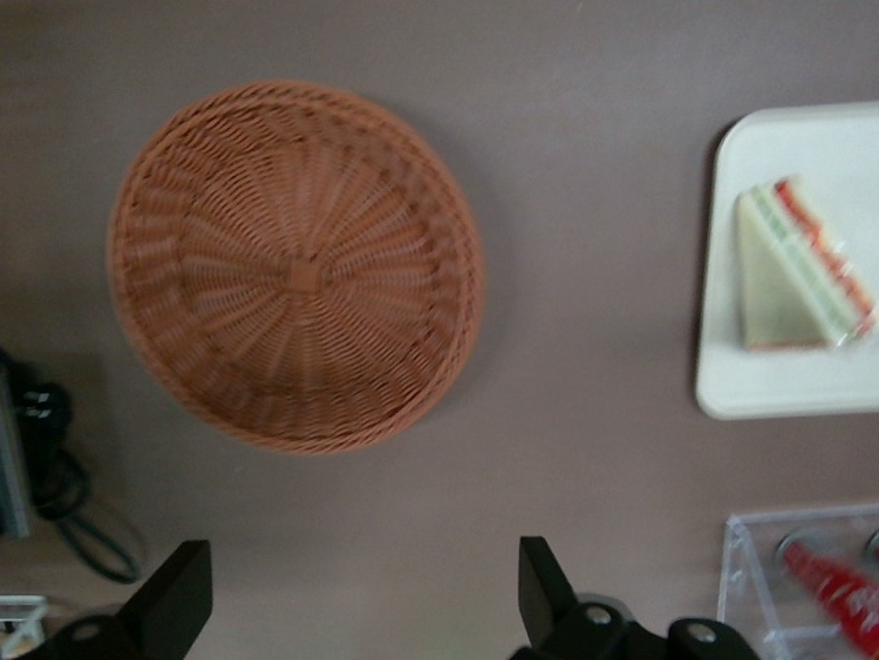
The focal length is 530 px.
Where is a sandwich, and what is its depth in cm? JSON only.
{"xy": [797, 275], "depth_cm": 40.0}
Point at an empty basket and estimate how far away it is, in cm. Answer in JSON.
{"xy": [295, 268], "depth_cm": 44.9}
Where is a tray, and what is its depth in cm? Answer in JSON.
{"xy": [809, 139], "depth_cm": 43.0}
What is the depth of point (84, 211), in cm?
45.0
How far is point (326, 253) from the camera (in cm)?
44.5
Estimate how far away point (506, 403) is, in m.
0.504
